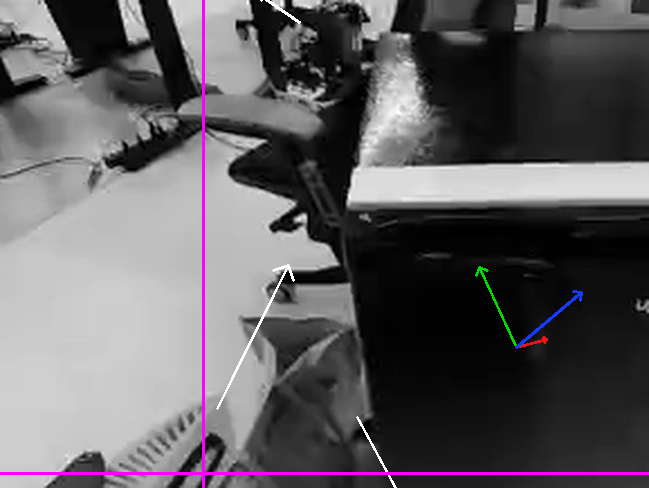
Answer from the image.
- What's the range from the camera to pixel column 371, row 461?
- around 1.06 m
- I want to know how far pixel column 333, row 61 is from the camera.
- around 2.49 m
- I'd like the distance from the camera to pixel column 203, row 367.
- around 1.36 m
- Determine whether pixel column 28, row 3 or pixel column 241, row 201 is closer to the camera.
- pixel column 241, row 201
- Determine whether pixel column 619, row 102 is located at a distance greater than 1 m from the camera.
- no
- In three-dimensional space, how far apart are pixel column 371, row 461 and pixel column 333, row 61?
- around 1.90 m
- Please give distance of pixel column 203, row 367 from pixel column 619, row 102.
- around 1.15 m
